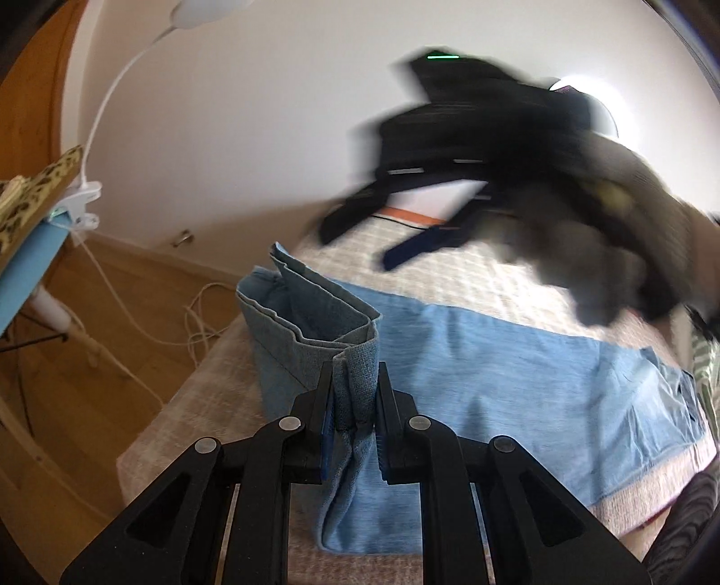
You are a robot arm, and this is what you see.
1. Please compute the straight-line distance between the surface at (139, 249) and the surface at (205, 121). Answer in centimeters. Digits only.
57.8
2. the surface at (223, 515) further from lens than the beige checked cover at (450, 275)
no
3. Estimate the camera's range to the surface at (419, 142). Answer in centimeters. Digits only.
10.3
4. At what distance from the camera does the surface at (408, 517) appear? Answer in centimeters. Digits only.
12.2
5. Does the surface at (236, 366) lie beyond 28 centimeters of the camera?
no
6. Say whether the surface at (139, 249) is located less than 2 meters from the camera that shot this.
yes
